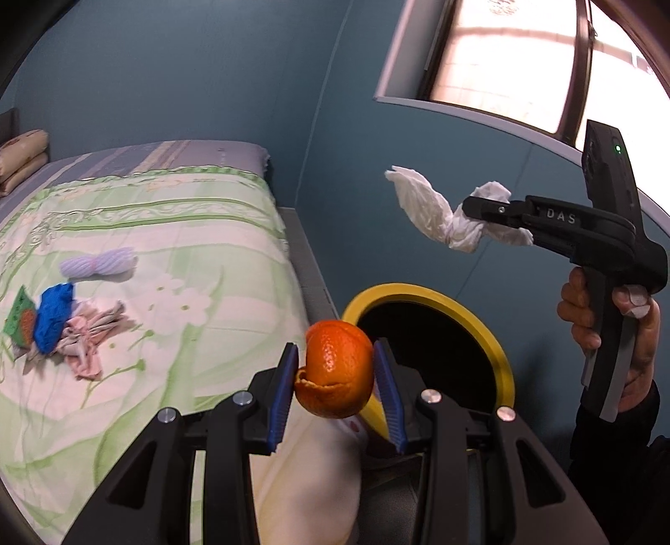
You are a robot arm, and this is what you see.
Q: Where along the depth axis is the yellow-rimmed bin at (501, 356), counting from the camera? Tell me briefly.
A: The yellow-rimmed bin at (501, 356) sits about 0.327 m away.
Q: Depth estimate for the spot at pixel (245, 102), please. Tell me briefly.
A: Around 1.240 m.
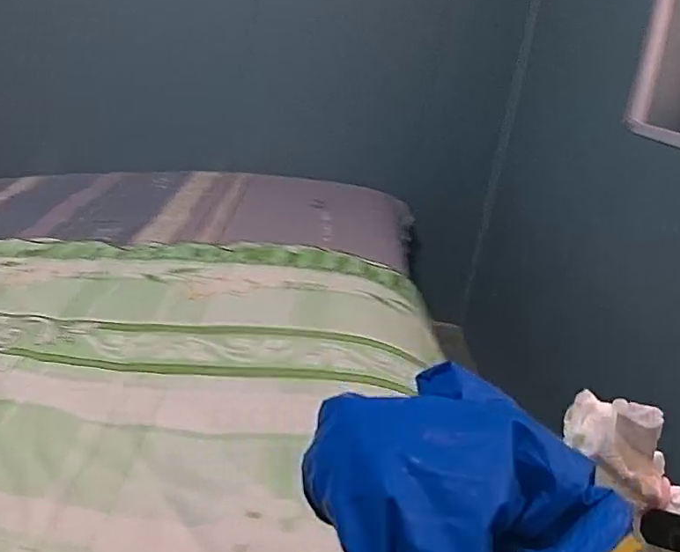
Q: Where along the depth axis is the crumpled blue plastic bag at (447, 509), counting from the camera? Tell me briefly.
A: The crumpled blue plastic bag at (447, 509) sits about 0.085 m away.
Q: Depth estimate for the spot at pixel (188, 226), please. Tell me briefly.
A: Around 1.220 m.
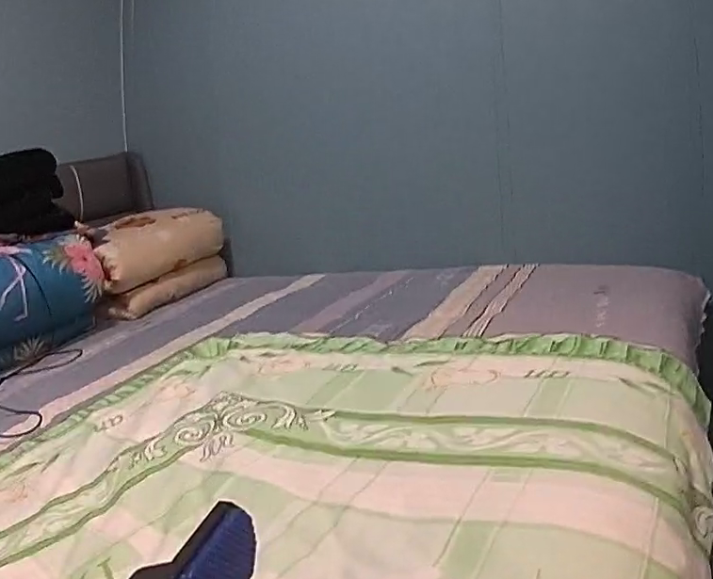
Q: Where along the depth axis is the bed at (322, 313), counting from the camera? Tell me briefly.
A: The bed at (322, 313) sits about 1.567 m away.
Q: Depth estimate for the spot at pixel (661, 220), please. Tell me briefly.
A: Around 1.547 m.
